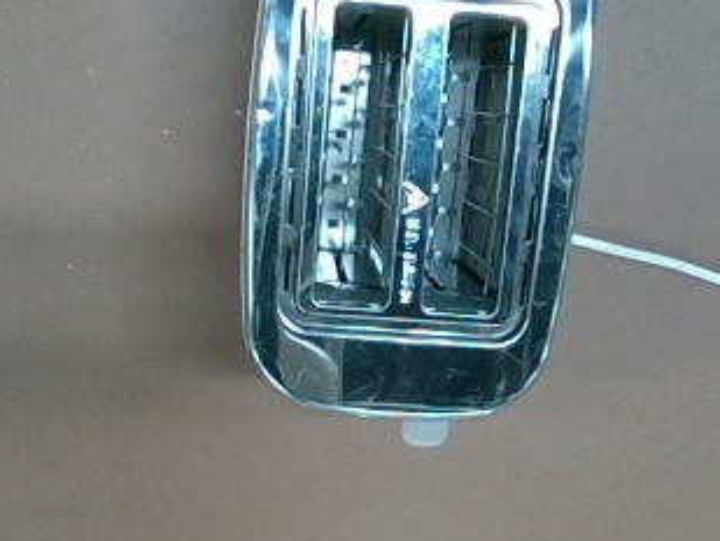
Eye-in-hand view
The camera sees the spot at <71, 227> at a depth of 0.585 metres.
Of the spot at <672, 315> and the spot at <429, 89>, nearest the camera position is the spot at <429, 89>.
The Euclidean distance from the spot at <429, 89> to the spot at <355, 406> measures 0.153 metres.
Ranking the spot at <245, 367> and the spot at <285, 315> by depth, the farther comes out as the spot at <245, 367>.
